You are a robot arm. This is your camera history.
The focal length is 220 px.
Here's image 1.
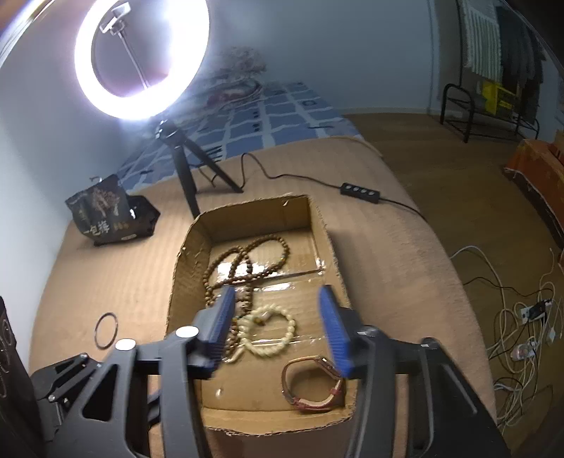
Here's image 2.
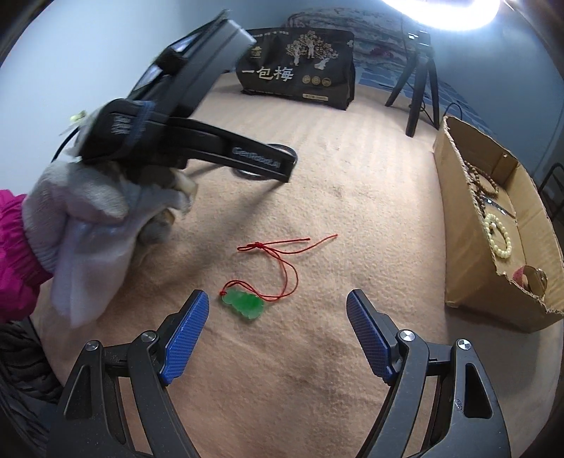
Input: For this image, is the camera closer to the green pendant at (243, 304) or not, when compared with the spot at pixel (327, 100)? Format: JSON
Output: {"result": true}
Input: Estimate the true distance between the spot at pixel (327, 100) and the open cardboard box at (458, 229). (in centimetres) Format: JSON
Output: {"result_cm": 30.6}
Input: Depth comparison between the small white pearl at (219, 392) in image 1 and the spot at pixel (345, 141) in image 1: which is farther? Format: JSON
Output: {"result": "spot at pixel (345, 141) in image 1"}
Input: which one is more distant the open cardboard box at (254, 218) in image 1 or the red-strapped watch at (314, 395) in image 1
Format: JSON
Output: {"result": "open cardboard box"}
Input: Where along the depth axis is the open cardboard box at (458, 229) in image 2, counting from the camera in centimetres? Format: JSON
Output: {"result_cm": 13.1}
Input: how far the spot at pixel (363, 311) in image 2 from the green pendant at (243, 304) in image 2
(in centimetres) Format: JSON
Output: {"result_cm": 8.0}
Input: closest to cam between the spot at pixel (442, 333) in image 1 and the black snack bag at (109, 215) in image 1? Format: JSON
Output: {"result": "spot at pixel (442, 333) in image 1"}
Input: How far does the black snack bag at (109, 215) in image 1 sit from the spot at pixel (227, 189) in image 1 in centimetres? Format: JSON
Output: {"result_cm": 26.5}
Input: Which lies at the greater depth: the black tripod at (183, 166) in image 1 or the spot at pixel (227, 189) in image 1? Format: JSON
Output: {"result": "spot at pixel (227, 189) in image 1"}
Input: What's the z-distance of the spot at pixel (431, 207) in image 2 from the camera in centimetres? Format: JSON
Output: {"result_cm": 18.4}
